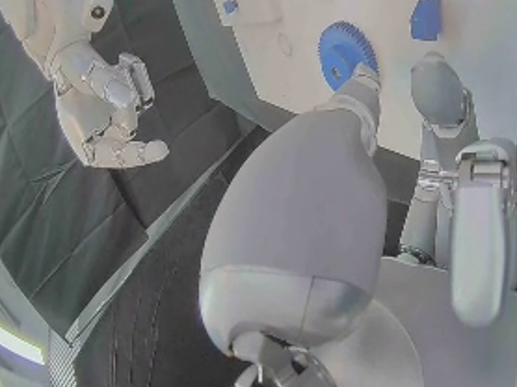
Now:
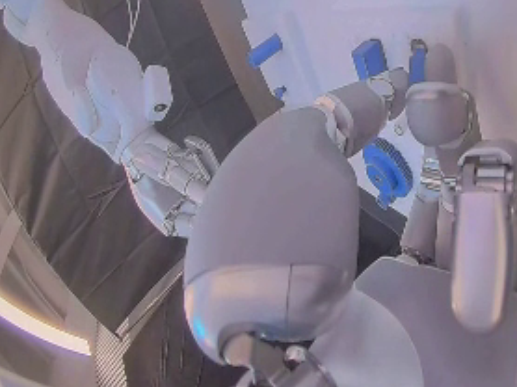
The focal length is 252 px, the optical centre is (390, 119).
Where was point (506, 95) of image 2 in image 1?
out of view
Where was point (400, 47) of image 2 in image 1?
out of view
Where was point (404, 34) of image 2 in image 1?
out of view
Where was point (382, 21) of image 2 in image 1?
out of view
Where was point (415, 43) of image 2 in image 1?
out of view
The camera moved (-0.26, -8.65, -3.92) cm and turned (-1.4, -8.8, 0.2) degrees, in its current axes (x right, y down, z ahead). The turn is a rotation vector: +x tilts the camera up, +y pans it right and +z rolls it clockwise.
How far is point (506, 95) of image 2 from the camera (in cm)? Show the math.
In image 1: out of view, so can't triangulate
Estimated depth ~ 13.1 cm
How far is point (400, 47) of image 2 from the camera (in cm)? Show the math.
In image 1: out of view, so can't triangulate
Estimated depth ~ 15.5 cm
